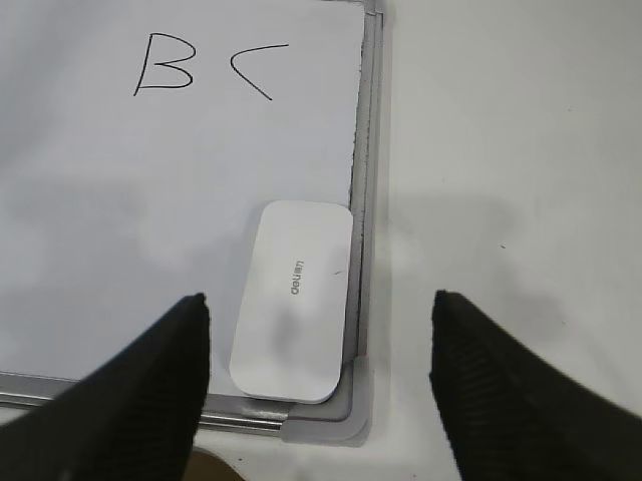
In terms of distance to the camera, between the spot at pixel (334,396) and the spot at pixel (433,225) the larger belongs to the spot at pixel (433,225).
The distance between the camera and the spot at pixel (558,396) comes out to 3.0 in.
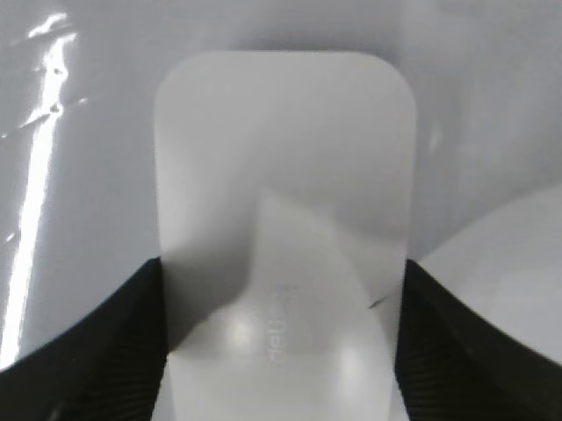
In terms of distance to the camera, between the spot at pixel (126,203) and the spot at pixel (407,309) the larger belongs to the spot at pixel (126,203).
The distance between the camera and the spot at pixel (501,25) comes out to 4.4 in.
